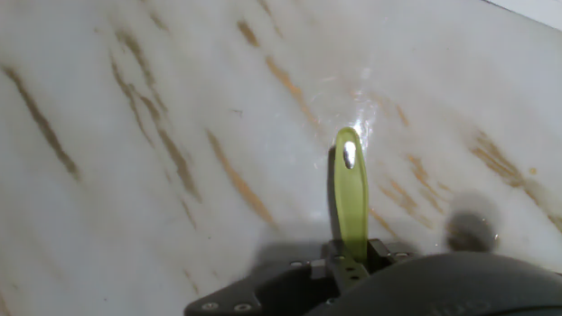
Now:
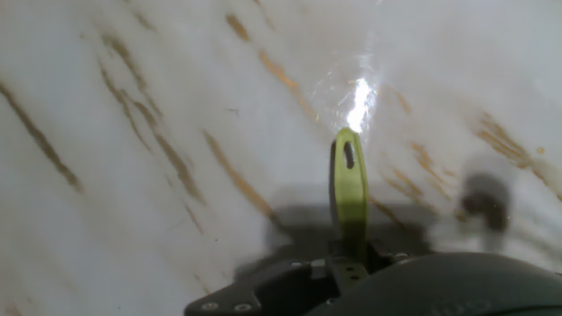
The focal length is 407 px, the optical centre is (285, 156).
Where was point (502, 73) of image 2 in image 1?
[498, 94]
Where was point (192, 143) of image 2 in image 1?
[194, 140]
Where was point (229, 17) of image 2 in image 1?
[240, 24]
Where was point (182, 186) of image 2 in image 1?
[181, 182]
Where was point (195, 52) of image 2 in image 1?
[205, 54]
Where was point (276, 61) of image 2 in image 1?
[282, 68]
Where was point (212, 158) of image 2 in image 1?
[212, 156]
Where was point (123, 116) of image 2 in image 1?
[128, 110]
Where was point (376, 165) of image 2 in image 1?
[372, 174]
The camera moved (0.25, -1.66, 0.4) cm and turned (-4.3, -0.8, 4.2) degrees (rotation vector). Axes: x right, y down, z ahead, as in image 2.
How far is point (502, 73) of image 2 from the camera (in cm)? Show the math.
In image 1: (498, 94)
Lens distortion: small
Without the rotation = (498, 94) rotated by (4.3, 0.8, -4.2) degrees = (502, 46)
Parallax in y = 46 - 73 = -27 px
Pixels from centre = 46 - 156 = -110 px
Depth = (focal length · move down - pixels from centre · move ahead) / parallax = (407 · (-1.66) - (-110) · 0.4) / (-27) = (-675.62 - (-44)) / (-27) = -631.62 / (-27) = 23.4 cm
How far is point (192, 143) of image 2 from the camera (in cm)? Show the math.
In image 1: (194, 140)
Lens distortion: small
Without the rotation = (194, 140) rotated by (4.3, 0.8, -4.2) degrees = (197, 116)
Parallax in y = 116 - 143 = -27 px
Pixels from centre = 116 - 156 = -40 px
Depth = (focal length · move down - pixels from centre · move ahead) / parallax = (407 · (-1.66) - (-40) · 0.4) / (-27) = (-675.62 - (-16)) / (-27) = -659.62 / (-27) = 24.4 cm
